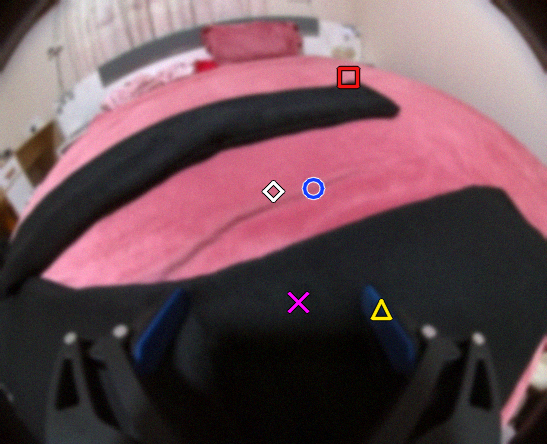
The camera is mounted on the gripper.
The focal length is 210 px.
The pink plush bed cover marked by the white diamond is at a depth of 5.8 inches.
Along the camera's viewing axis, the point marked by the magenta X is 3.7 inches out.
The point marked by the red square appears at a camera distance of 17.6 inches.
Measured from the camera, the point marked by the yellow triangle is 3.0 inches away.
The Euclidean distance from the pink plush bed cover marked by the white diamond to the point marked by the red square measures 21.4 inches.
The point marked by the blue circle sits 5.8 inches from the camera.
